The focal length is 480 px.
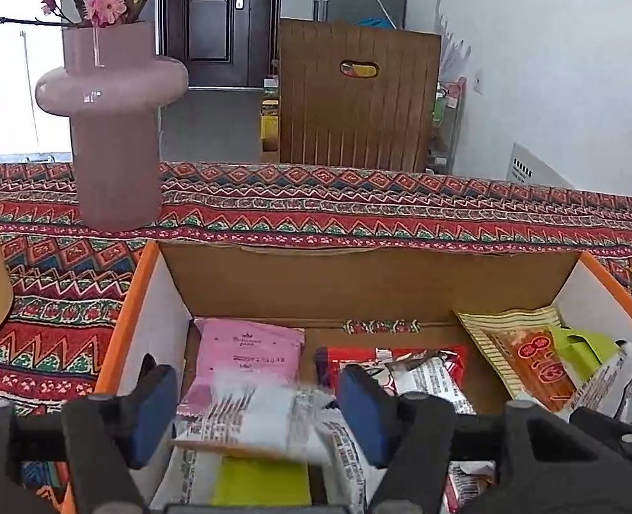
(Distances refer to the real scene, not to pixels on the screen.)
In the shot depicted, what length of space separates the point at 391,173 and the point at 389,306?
1.087 feet

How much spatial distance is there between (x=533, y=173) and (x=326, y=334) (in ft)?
4.353

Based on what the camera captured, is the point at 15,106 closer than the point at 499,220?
No

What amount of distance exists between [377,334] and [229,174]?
1.098 ft

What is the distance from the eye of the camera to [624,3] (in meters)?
0.882

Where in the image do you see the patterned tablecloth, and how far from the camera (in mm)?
(330, 208), 530 mm

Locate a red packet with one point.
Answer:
(387,357)

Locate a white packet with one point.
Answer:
(247,407)

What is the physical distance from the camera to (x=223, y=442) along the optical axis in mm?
179

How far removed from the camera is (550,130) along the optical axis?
4.292 feet

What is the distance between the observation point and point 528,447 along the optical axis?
0.264ft

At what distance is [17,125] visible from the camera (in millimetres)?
2316

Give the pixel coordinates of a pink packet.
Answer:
(250, 349)

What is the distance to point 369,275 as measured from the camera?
0.327m

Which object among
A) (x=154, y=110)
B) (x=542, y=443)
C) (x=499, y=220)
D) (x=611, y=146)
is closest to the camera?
(x=542, y=443)

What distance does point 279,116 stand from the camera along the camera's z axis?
43.94 inches

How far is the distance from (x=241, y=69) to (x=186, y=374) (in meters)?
4.558

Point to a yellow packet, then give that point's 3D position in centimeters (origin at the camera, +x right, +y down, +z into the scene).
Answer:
[522, 349], at (14.9, 6.5, 31.6)

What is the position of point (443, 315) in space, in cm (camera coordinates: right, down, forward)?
(9.7, 4.4, 35.3)

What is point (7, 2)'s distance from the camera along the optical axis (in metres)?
1.937

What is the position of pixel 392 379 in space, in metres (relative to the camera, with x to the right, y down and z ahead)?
(0.044, 0.068, 0.260)

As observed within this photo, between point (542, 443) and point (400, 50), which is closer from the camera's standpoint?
point (542, 443)

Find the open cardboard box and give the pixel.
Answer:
[138, 292]
